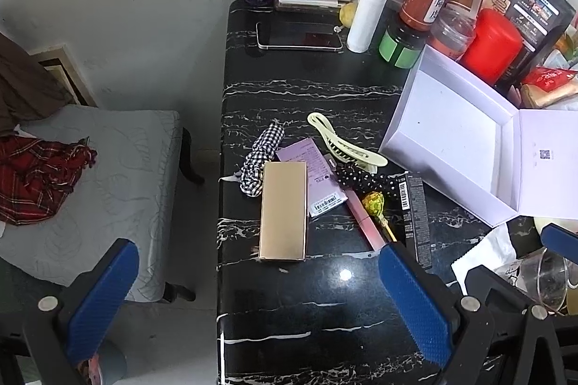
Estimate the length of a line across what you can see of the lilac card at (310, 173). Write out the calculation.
Actual size ≈ 9.0 cm
Edge pixels: (293, 143), (330, 209)
Apparent size = sqrt((330 - 293)^2 + (209 - 143)^2) = 76 px
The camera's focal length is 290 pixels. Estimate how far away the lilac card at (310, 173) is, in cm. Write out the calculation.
Distance from the camera = focal length * actual size / apparent size = 290 * 9.0 / 76 = 34.3 cm
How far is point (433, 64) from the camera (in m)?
0.42
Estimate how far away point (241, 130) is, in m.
0.38
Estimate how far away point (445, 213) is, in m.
0.33
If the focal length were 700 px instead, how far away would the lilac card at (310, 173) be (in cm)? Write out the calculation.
Distance from the camera = focal length * actual size / apparent size = 700 * 9.0 / 76 = 82.9 cm
